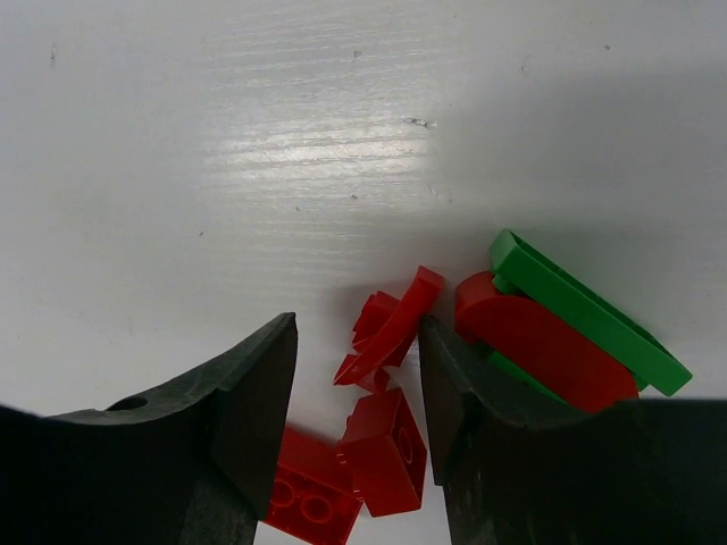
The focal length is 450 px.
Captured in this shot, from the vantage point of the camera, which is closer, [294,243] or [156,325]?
[294,243]

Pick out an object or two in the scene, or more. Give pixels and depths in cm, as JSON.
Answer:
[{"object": "red brick", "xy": [386, 449], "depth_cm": 15.0}]

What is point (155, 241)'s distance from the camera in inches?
7.11

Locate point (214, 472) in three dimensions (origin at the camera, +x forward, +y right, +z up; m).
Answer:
(0.075, -0.027, -0.035)

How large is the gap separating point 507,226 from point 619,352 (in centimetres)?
5.3

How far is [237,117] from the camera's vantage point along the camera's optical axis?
0.162m

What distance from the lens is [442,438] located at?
0.319 ft

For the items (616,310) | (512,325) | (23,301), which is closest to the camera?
(512,325)

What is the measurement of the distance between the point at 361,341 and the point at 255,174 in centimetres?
7.3

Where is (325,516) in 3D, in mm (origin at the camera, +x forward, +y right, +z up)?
(174, -19, -97)

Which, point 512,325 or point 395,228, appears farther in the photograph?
point 395,228

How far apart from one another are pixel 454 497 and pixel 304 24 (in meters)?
0.148

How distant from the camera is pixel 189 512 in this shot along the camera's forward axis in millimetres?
69

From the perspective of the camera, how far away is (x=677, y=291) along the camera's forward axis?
0.490 feet

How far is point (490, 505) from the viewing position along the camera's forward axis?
0.214ft

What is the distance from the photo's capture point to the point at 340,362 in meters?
0.179

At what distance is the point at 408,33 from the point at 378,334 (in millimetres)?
100

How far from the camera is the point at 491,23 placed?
14.0 centimetres
